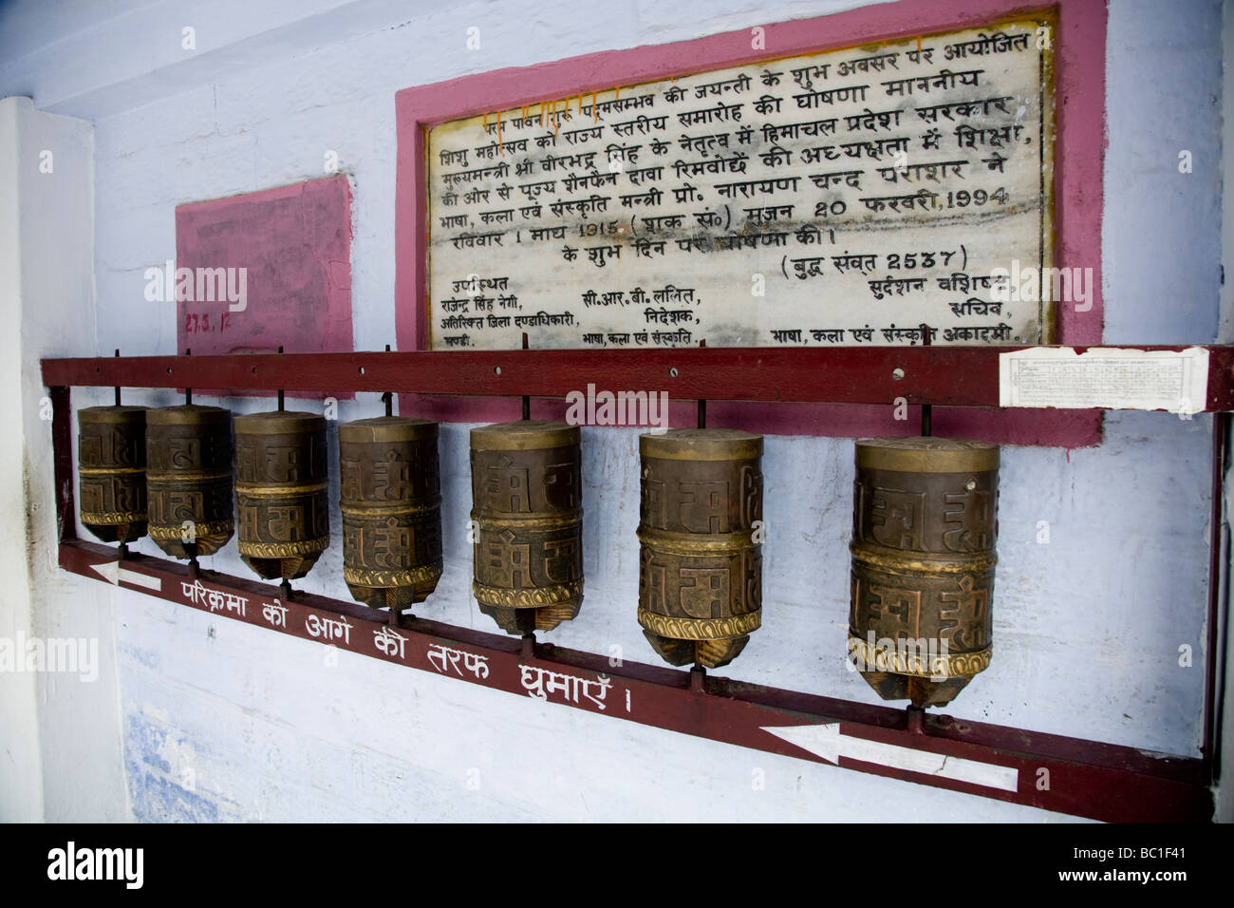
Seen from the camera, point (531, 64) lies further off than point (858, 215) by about 22.9 centimeters.
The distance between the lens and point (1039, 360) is 94.8 centimeters.
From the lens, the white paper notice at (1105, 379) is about 92.5 centimeters away.
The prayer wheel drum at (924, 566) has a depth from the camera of 96.4 centimeters.
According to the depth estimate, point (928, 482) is 96.4 centimeters from the camera.
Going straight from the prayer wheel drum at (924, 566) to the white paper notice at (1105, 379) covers 27.4 centimeters.
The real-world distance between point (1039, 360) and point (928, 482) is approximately 17.8 centimeters.
